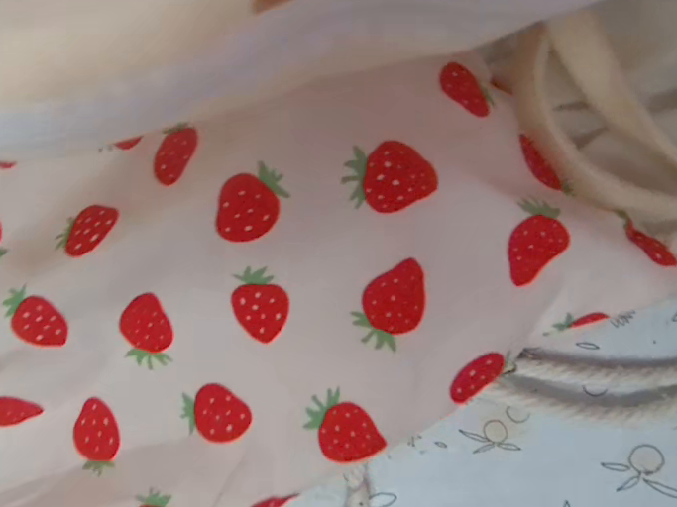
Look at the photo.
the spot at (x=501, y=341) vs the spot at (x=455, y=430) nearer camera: The spot at (x=501, y=341).
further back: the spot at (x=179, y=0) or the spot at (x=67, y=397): The spot at (x=67, y=397).
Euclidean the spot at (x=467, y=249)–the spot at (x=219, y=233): 6.3 centimeters.
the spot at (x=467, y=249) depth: 18.1 centimeters.
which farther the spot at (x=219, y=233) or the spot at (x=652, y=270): The spot at (x=652, y=270).
